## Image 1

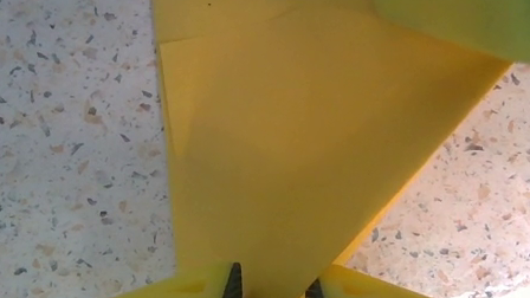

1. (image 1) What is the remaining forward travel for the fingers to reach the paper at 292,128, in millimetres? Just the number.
30
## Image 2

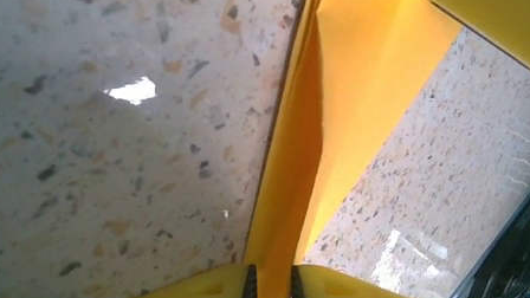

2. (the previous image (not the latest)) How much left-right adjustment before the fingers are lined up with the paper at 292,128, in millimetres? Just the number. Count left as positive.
-4
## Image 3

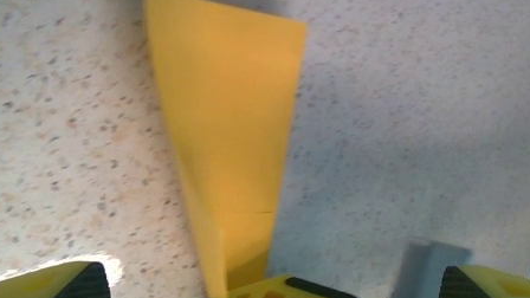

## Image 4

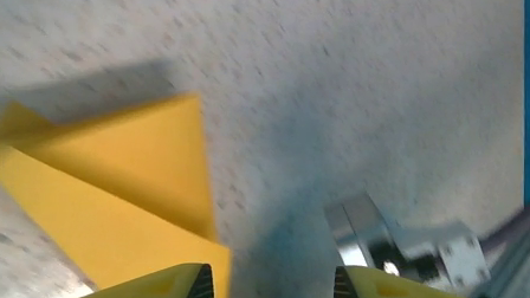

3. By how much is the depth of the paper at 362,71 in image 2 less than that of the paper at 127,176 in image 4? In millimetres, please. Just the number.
63
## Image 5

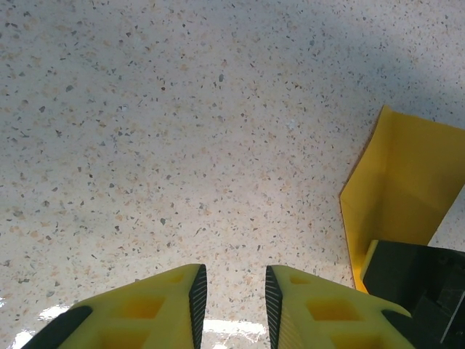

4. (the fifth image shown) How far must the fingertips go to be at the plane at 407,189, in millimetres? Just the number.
212
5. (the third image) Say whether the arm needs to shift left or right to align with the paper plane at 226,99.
left
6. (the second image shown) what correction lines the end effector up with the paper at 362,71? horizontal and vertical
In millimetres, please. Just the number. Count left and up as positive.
[-19, +36]
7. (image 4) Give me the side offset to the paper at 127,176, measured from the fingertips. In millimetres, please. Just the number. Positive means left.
+52
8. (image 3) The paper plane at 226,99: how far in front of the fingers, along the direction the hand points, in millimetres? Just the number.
126
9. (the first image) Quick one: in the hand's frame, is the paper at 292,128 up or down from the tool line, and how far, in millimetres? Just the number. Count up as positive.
+20
